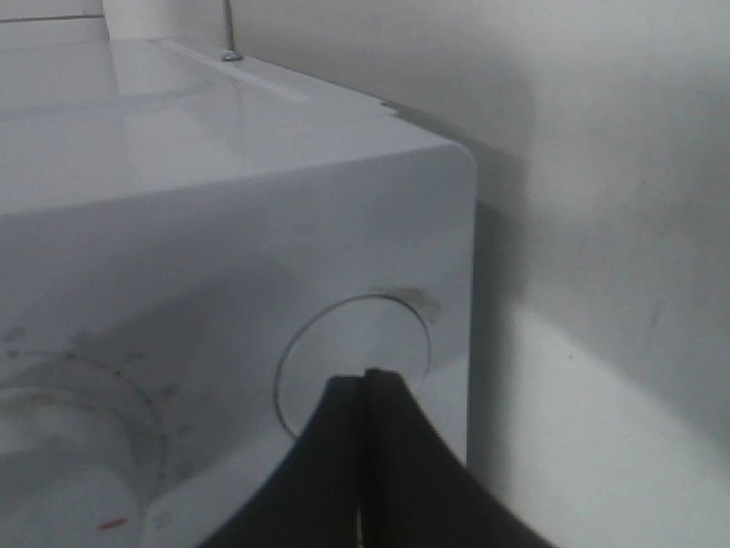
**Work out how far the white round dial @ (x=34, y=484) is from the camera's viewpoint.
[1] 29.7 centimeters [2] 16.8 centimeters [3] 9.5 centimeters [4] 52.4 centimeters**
3

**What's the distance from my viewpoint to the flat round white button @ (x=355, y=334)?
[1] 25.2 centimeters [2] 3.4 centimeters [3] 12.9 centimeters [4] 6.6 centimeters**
3

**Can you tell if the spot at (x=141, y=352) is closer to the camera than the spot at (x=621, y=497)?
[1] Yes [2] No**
1

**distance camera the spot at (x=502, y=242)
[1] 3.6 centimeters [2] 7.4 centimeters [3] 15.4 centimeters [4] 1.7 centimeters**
3

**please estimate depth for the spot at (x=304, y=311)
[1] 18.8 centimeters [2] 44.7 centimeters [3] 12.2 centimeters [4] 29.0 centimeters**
3

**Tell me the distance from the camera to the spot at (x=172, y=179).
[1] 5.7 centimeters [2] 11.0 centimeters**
2

